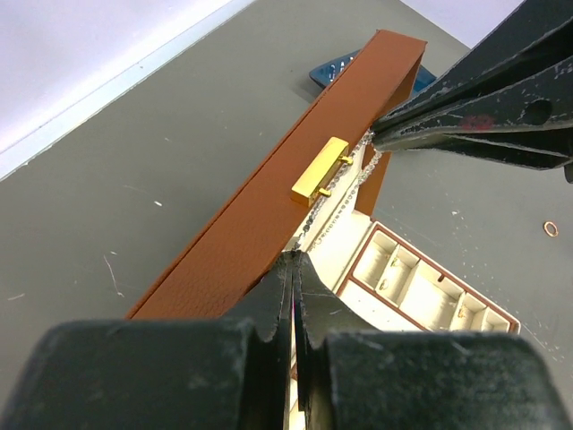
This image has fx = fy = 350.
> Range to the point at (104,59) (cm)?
38.0 centimeters from the camera.
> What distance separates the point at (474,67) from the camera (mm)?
Its depth is about 121 millimeters.
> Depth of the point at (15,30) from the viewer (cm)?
Roughly 28.2 centimeters.
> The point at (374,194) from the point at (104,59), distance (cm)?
32.6 centimeters or so.
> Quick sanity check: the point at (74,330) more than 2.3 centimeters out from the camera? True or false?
True
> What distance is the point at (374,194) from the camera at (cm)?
Roughly 30.6 centimeters.
